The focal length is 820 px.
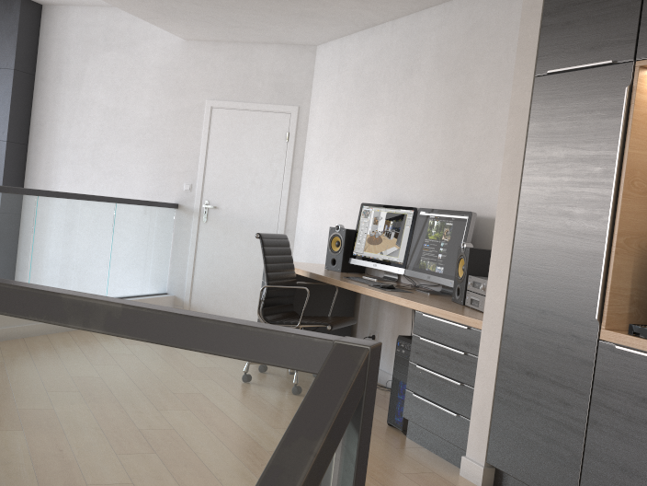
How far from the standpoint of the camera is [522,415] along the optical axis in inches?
140

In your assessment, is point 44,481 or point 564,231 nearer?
point 44,481

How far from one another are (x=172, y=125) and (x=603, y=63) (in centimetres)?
547

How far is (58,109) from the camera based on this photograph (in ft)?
28.0

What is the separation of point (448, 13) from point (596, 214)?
2.70m

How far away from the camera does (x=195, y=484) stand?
1.19m

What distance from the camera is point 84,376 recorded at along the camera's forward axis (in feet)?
4.13

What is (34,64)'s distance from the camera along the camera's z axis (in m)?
8.61

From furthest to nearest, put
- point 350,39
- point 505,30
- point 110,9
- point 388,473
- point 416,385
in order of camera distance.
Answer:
1. point 110,9
2. point 350,39
3. point 505,30
4. point 416,385
5. point 388,473

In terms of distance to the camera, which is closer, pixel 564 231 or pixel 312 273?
pixel 564 231

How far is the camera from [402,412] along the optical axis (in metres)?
4.52

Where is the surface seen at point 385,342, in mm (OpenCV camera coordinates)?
(450, 722, 5896)

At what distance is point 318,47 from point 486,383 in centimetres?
452

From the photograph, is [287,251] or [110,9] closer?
[287,251]

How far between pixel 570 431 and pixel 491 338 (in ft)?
2.11

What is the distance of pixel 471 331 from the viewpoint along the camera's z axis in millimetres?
3954

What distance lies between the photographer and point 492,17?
5064 millimetres

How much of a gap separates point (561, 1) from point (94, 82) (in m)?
5.92

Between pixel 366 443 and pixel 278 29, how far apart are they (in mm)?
6335

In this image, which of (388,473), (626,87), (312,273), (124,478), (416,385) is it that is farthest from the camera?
(312,273)

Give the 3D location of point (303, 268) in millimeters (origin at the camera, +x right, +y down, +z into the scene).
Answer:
(-146, 188, 6065)

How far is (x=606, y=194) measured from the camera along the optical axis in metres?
3.22

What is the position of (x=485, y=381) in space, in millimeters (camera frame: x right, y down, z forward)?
(761, 649, 3810)
